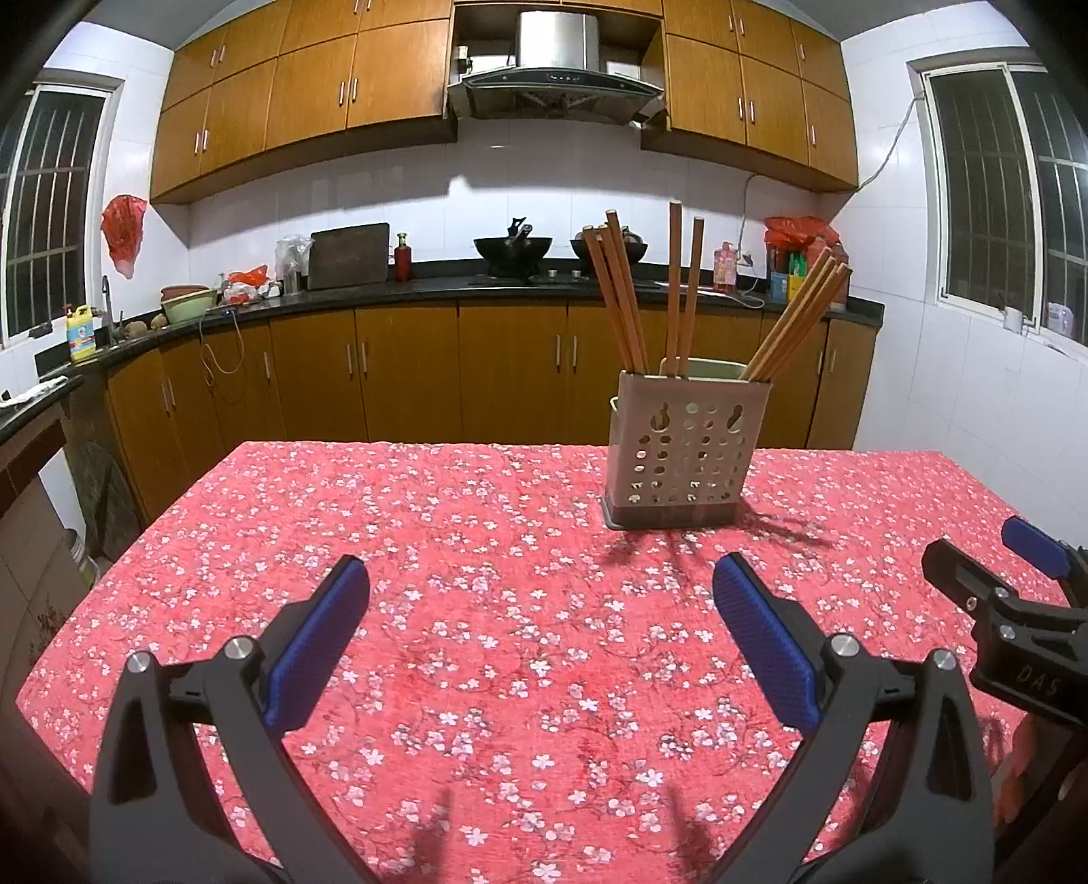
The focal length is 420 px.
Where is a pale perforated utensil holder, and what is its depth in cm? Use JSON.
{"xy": [681, 437], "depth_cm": 32.7}
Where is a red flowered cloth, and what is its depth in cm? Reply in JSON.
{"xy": [542, 704], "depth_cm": 20.3}
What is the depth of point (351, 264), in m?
1.67
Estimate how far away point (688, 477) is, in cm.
34.3
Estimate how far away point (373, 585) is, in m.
0.28
